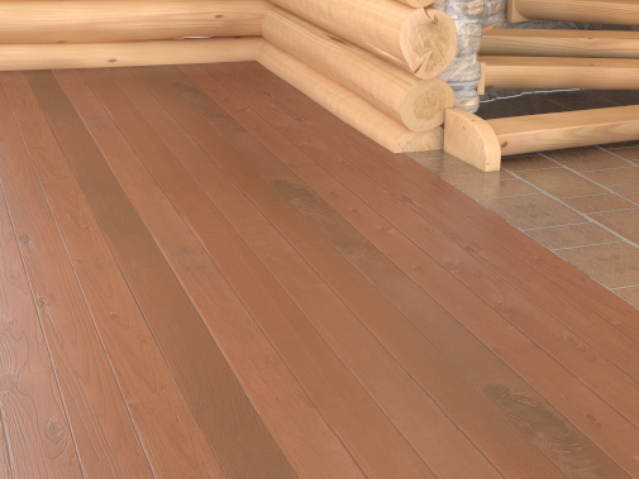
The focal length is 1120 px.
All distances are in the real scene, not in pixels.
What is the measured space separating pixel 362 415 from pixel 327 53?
4.66 m

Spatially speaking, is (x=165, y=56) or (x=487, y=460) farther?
(x=165, y=56)

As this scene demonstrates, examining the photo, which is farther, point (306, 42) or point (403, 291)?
point (306, 42)

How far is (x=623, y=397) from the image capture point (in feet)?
12.7

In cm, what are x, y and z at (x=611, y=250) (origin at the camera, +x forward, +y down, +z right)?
(526, 5, 140)

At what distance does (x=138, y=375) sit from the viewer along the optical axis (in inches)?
161

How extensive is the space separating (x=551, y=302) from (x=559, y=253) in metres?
0.61

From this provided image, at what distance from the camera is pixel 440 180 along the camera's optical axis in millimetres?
6349

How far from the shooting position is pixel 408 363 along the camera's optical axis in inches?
163

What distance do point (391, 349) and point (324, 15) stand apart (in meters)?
4.14

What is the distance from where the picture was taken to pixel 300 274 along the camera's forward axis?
4985 mm

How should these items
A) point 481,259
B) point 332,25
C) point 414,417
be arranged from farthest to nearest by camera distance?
1. point 332,25
2. point 481,259
3. point 414,417

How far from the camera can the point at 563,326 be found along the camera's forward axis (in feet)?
14.6

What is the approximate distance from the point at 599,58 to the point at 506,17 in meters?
0.92

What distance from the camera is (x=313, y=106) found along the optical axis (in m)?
8.01

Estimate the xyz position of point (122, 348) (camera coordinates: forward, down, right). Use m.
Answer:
(4.30, 0.41, -0.73)

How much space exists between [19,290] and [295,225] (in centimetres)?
139

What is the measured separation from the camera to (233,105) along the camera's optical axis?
26.3 feet

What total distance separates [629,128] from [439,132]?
1.21 metres

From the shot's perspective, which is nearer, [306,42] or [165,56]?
[306,42]

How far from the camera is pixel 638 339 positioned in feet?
14.2

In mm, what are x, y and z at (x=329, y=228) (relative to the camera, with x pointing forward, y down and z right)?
(5569, -56, 53)

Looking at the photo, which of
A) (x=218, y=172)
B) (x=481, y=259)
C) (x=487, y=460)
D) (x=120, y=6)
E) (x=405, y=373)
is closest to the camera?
(x=487, y=460)
